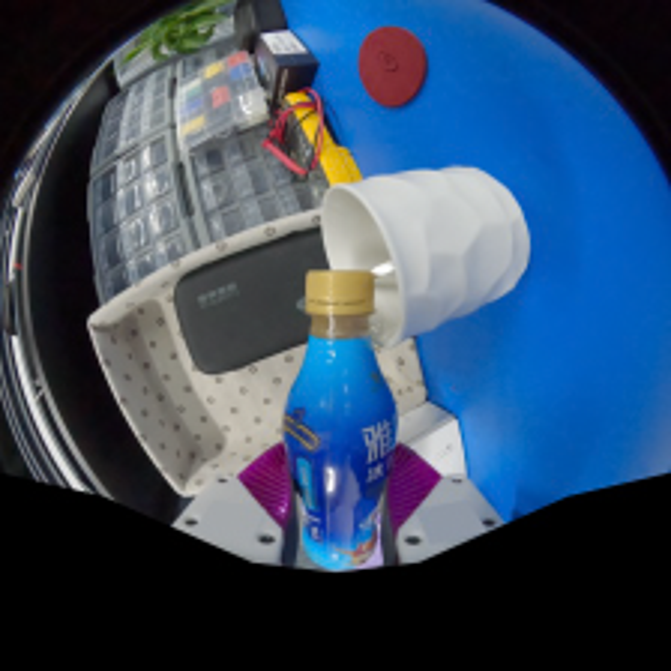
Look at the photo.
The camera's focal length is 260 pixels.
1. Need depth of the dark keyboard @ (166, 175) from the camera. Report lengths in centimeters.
26 cm
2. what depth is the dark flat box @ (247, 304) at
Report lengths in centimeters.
24 cm
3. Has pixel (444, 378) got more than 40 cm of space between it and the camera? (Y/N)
N
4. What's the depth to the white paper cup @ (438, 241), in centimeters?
9 cm
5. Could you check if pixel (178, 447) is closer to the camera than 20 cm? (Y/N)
N
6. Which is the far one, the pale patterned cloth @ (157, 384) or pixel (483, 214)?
the pale patterned cloth @ (157, 384)
